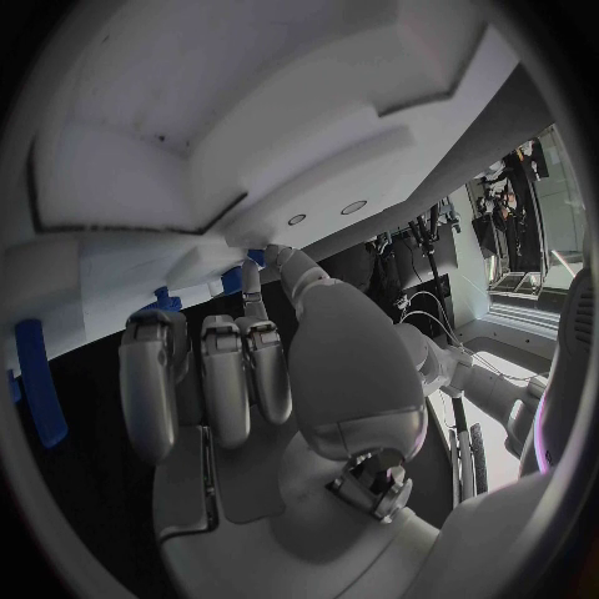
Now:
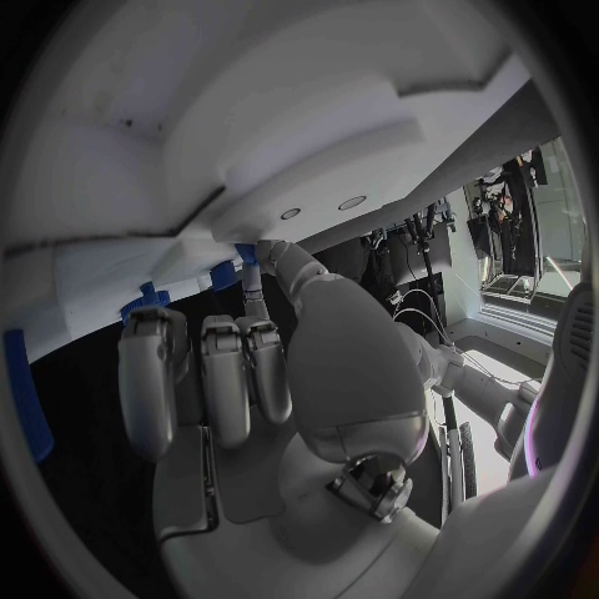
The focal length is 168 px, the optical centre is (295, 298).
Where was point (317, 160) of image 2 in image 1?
[320, 169]
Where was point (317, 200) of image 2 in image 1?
[321, 206]
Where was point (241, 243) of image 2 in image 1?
[251, 249]
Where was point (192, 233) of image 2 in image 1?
[207, 240]
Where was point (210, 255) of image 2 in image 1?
[222, 260]
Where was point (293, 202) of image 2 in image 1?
[299, 209]
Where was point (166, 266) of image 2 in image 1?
[181, 270]
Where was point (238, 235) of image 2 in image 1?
[249, 240]
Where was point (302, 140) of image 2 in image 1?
[306, 153]
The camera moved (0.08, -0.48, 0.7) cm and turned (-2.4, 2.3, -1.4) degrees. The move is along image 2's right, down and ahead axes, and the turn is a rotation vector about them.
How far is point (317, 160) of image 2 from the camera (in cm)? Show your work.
Match in image 1: (320, 169)
Lens distortion: too large to triangulate
Depth ≈ 6.0 cm
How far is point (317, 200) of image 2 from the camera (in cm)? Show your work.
Match in image 1: (321, 206)
Lens distortion: too large to triangulate
Depth ≈ 9.0 cm
